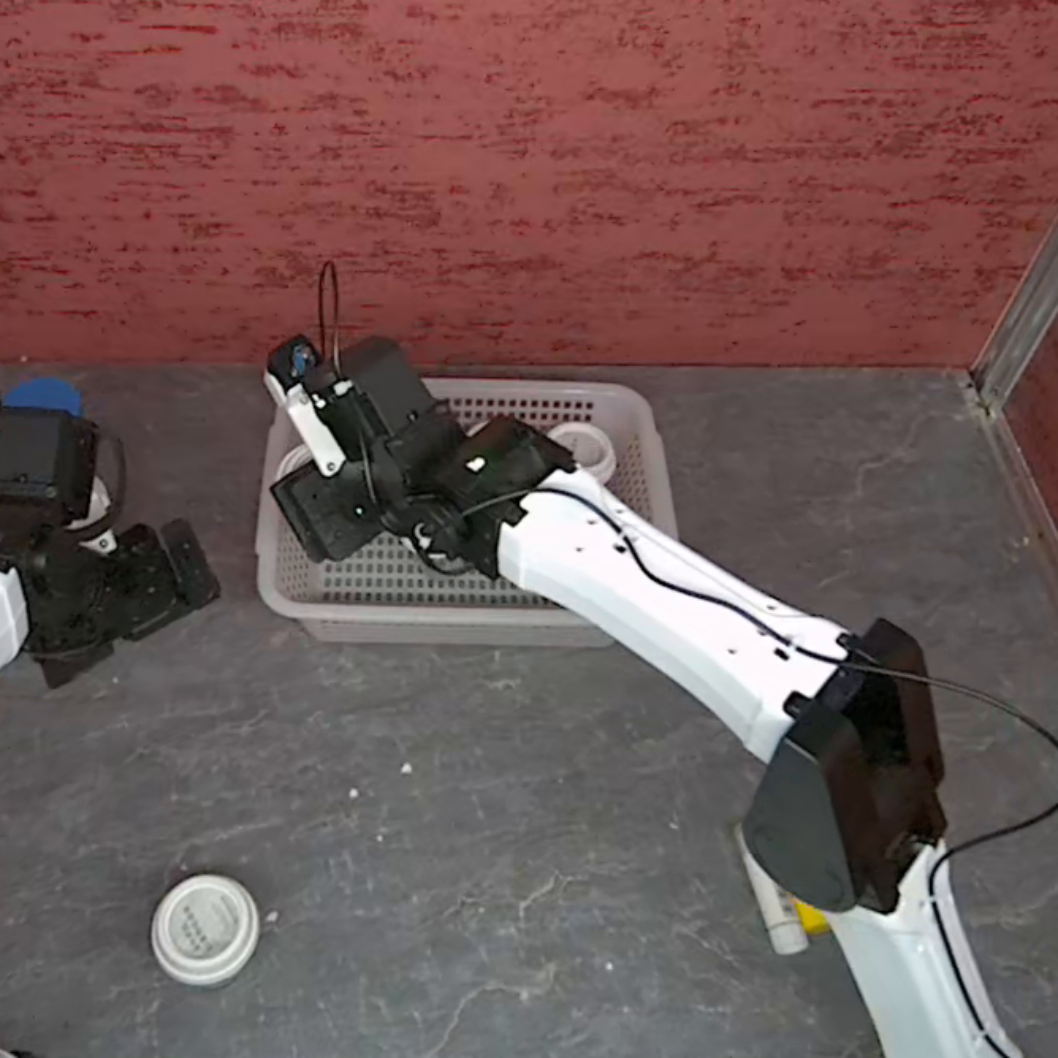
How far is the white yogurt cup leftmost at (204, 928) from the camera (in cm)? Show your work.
Physical size ≈ 7.6 cm
Edges: (182, 874), (225, 981)
Size in the image = √((225 - 182)² + (981 - 874)²) = 115 px
Focal length ≈ 1150 px
Depth = focal length × physical size / size in the image = 1150 × 7.6 / 115 = 76.0 cm
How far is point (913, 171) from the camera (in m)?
1.079
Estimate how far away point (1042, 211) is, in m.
1.113
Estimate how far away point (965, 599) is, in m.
1.061
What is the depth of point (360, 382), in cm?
66.5
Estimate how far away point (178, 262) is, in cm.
116.0
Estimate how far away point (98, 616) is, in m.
0.740
